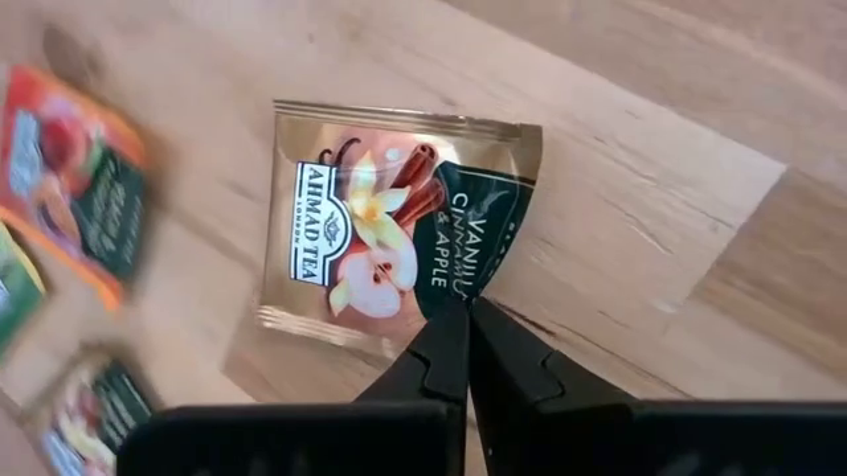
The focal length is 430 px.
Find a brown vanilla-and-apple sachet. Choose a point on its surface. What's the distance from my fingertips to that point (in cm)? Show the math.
Where the fingertips would meet: pixel (473, 311), depth ≈ 10.9 cm
Brown vanilla-and-apple sachet: pixel (404, 184), depth ≈ 10.7 cm
Forward = object depth − fingertip depth = 10.7 − 10.9 = -0.2 cm
Right of the fingertips ≈ -1.7 cm
Down from the fingertips ≈ -3.2 cm
Distance = √(forward² + right² + down²) = √((-0.2)² + (-1.7)² + (-3.2)²) = 3.6 cm
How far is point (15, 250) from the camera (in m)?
0.165
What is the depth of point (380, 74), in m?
0.108
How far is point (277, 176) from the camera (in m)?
0.121
